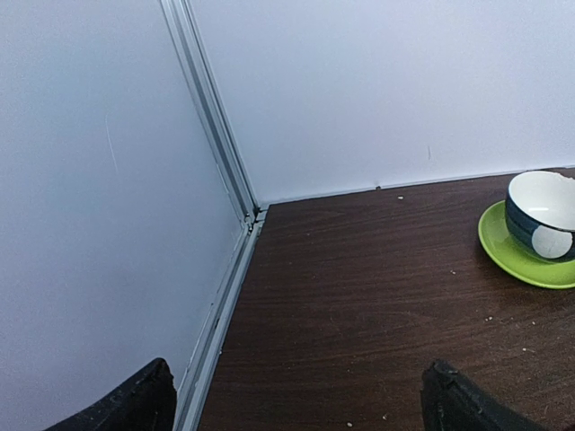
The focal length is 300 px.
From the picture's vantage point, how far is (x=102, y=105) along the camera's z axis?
221mm

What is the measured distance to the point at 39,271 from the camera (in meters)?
0.147

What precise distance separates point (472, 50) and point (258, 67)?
315mm

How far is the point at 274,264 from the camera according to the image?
14.21 inches

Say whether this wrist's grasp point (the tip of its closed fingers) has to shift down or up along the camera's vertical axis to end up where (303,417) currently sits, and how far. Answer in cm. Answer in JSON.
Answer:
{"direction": "down", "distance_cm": 9.5}

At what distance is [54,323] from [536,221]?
1.267ft

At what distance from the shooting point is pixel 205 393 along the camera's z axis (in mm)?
233

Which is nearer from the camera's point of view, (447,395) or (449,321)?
(447,395)

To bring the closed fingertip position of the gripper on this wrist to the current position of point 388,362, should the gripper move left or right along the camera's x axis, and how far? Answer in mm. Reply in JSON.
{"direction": "right", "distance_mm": 75}

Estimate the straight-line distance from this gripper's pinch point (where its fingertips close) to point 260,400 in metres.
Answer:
0.159

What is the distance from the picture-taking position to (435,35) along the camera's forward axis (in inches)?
13.16

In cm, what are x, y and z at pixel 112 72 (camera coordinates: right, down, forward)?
(-17.8, -14.8, 23.2)

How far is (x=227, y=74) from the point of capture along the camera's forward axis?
1.321 ft

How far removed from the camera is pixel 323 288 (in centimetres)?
31.0

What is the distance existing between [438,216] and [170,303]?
0.331m

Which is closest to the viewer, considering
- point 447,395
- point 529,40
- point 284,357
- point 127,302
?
point 447,395

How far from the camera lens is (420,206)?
38.6cm

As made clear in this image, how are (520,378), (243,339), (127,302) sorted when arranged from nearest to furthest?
1. (520,378)
2. (127,302)
3. (243,339)

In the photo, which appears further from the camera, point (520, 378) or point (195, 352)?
point (195, 352)

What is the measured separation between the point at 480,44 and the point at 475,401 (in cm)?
46.1

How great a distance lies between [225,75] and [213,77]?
0.065ft

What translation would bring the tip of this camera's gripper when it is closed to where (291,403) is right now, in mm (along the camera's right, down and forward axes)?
(-4, 90, 119)

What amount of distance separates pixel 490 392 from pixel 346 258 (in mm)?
210

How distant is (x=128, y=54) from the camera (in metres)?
0.254

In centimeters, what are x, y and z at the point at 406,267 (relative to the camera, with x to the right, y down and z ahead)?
(11.8, 4.5, 30.4)

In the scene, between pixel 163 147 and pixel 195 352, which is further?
pixel 163 147

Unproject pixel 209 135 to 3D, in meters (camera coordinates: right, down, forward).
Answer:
(-0.126, -0.133, 0.423)
